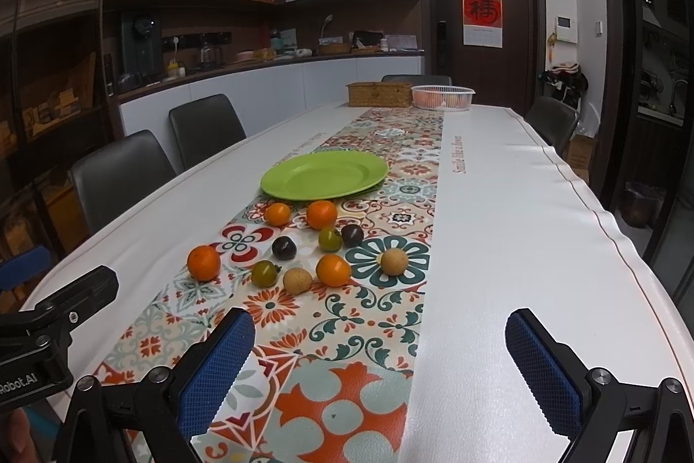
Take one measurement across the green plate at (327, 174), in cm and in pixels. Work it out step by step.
True size ≈ 22.0 cm
Edges: (260, 181), (388, 168)
Apparent size = √((388 - 260)² + (181 - 168)²) = 129 px
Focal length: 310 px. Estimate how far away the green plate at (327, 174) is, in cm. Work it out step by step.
Distance from the camera = focal length · true size / apparent size = 310 · 22.0 / 129 = 52.9 cm
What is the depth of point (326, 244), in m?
0.337
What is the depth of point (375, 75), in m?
2.028
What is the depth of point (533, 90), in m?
2.139
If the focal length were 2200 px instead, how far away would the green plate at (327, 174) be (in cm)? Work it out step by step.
Distance from the camera = focal length · true size / apparent size = 2200 · 22.0 / 129 = 375.2 cm
